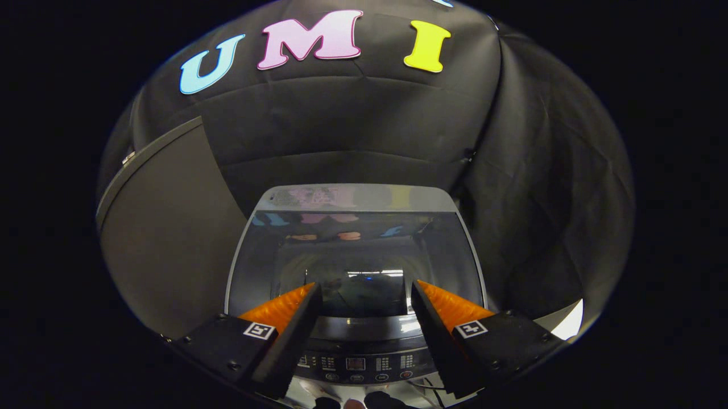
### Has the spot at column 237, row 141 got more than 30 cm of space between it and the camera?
yes

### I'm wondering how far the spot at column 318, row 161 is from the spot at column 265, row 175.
About 20.1 cm, straight-line.

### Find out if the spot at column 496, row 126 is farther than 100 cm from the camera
no

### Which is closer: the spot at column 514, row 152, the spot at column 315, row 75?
The spot at column 315, row 75, by the look of it.

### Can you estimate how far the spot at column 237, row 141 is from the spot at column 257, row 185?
Approximately 20.9 cm.

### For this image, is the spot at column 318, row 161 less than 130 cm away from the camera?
yes

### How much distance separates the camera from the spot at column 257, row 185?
About 57.1 cm.

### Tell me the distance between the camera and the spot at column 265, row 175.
Looks like 55.0 cm.

